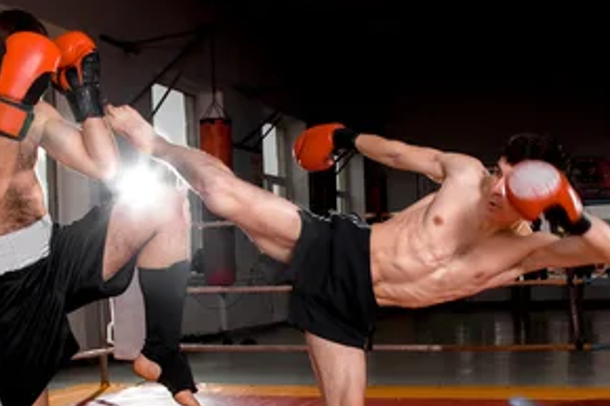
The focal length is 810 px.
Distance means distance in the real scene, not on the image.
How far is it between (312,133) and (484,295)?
11787 mm

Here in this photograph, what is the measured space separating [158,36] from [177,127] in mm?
1202

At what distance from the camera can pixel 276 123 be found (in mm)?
10735

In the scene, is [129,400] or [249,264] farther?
[249,264]

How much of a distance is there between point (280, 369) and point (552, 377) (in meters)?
2.07

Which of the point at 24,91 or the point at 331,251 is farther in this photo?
the point at 331,251

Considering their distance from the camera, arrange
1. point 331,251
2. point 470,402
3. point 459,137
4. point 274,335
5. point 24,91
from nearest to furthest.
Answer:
point 24,91 → point 331,251 → point 470,402 → point 274,335 → point 459,137

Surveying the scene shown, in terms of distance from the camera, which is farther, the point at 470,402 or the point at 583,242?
the point at 470,402

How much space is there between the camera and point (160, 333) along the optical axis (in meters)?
2.25

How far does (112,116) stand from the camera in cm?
196

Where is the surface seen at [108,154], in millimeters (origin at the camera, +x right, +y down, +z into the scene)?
(-445, -106, 1878)

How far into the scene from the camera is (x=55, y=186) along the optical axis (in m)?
6.99

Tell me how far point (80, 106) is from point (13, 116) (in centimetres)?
24

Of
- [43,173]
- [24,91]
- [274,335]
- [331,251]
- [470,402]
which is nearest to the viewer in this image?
[24,91]

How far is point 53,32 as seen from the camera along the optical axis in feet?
22.6

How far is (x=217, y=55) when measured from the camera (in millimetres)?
9587

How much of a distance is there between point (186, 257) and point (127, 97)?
583 cm

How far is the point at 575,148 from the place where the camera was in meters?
13.0

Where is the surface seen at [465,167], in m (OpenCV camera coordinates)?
(0.39, -0.08, 1.99)

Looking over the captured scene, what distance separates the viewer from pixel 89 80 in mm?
1820

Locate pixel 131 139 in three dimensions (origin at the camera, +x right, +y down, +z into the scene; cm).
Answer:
(-41, -15, 195)

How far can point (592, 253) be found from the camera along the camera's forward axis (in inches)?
71.7

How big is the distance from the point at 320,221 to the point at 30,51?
2.46ft
